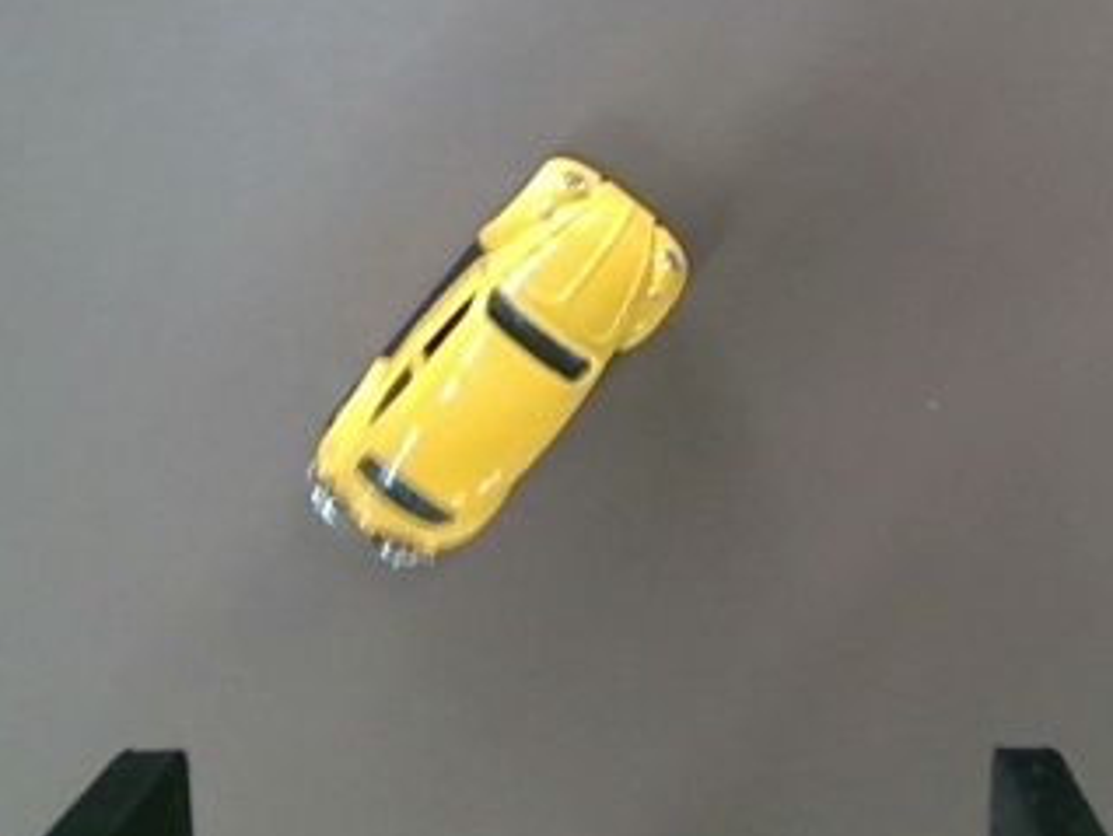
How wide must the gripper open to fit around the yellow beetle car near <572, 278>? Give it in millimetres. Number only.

46

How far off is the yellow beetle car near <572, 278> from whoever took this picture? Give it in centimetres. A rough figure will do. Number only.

33

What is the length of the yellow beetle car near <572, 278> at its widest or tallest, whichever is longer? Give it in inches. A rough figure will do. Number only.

4

